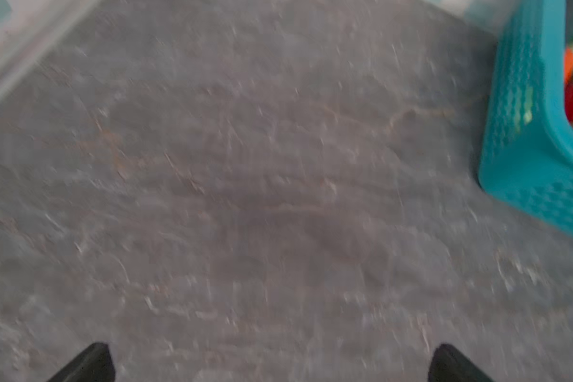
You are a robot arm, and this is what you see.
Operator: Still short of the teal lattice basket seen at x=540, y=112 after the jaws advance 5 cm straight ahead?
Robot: yes
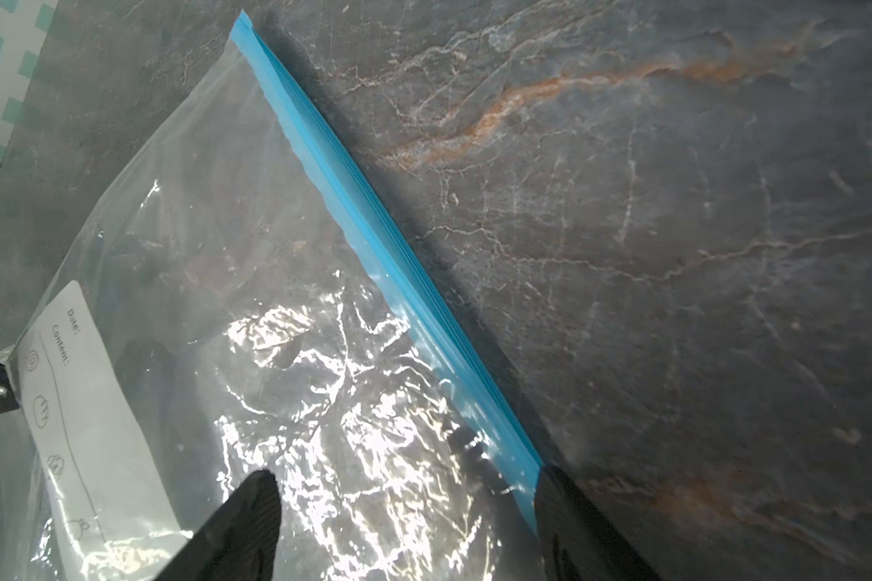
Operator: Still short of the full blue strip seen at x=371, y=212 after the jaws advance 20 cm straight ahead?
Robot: no
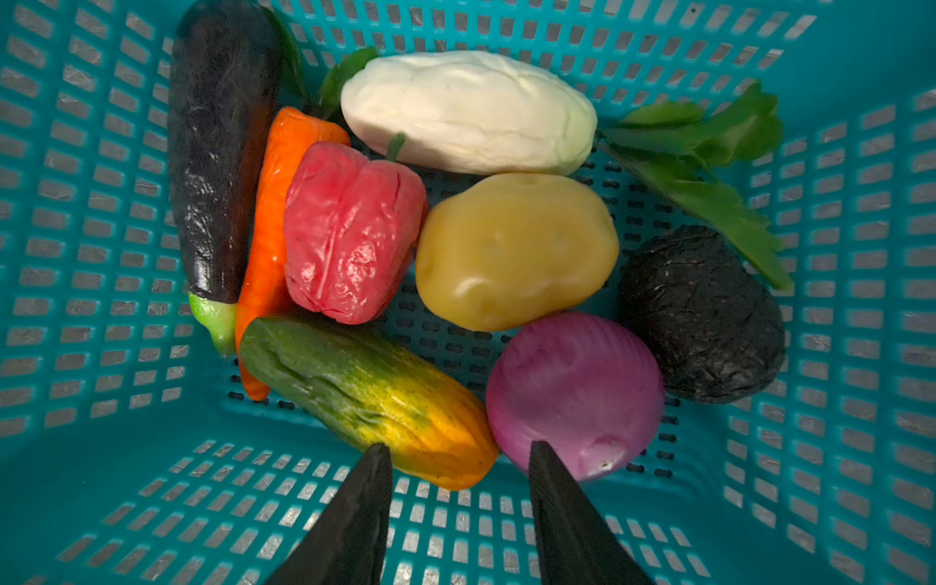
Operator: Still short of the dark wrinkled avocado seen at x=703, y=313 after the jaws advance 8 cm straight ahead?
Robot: no
